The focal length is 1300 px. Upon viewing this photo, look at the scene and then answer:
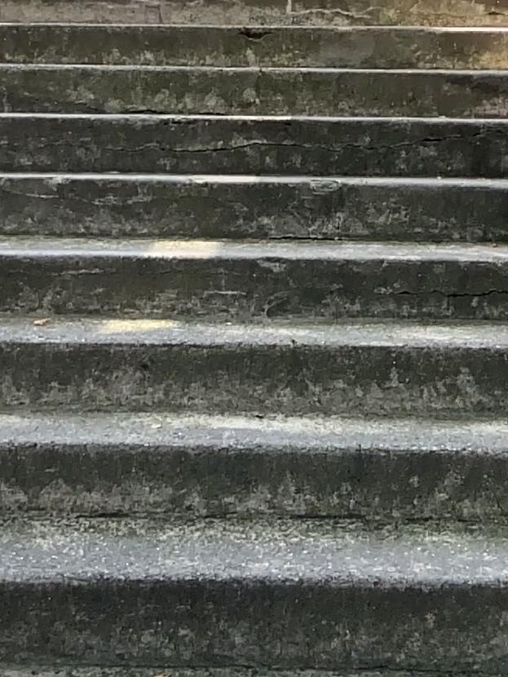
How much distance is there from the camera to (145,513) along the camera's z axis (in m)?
2.56

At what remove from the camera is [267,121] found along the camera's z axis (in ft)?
13.0

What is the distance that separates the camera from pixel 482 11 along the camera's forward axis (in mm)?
4520

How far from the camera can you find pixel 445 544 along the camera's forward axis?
251 centimetres

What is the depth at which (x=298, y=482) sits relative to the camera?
267 cm

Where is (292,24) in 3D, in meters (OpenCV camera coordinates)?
(0.14, -1.09, 4.45)

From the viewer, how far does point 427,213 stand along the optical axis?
3.55 meters

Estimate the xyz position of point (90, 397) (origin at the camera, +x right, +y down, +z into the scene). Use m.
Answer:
(-0.35, 0.13, 2.84)

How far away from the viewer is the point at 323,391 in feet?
9.46

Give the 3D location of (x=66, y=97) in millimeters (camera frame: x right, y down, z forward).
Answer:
(-596, -763, 4068)

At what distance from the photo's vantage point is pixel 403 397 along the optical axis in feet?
9.43

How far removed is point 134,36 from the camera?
4390 millimetres
